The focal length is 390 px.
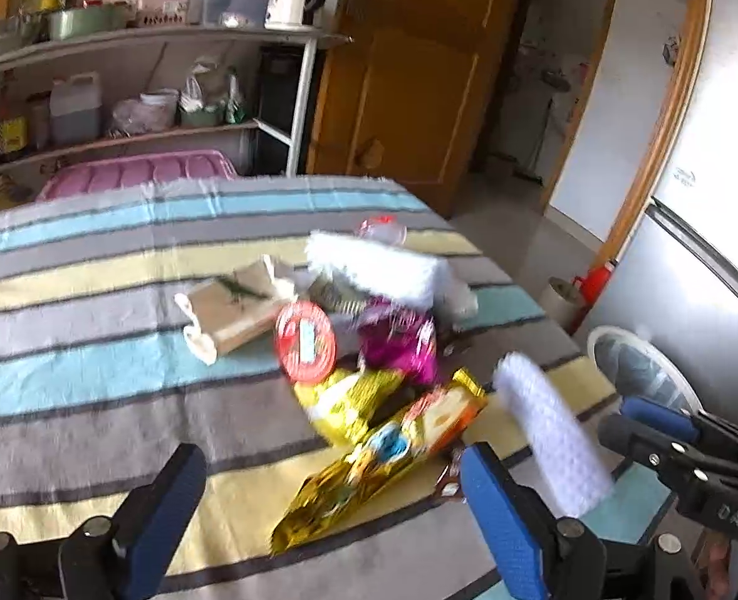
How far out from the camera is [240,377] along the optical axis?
0.682 feet

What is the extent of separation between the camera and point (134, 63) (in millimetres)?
906

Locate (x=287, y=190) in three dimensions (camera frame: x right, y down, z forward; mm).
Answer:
(-93, -129, 431)

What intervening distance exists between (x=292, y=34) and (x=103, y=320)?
3.029ft

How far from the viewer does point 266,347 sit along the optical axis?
0.231 metres

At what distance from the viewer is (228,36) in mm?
796

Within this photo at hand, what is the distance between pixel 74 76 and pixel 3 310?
40.25 inches

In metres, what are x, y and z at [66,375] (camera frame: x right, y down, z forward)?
(-0.175, 0.039, 0.171)

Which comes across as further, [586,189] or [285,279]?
[586,189]

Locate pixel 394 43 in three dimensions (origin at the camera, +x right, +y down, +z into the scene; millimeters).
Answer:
(105, -857, 1080)

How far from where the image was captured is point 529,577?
0.190 ft

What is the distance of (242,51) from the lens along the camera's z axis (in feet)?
3.546

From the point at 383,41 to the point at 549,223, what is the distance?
1835 mm

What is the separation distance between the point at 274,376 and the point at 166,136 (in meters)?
1.111

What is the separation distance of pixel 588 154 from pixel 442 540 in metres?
2.664

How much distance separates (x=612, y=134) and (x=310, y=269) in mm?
2536

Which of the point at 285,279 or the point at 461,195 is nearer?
the point at 285,279

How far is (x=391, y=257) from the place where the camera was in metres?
0.259

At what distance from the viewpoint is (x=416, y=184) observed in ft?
5.117

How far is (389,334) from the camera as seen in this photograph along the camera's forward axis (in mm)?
208

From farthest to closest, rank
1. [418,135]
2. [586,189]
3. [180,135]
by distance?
[586,189] > [418,135] > [180,135]

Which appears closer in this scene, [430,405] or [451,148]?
[430,405]

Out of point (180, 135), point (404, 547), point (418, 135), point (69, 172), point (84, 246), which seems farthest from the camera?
point (418, 135)
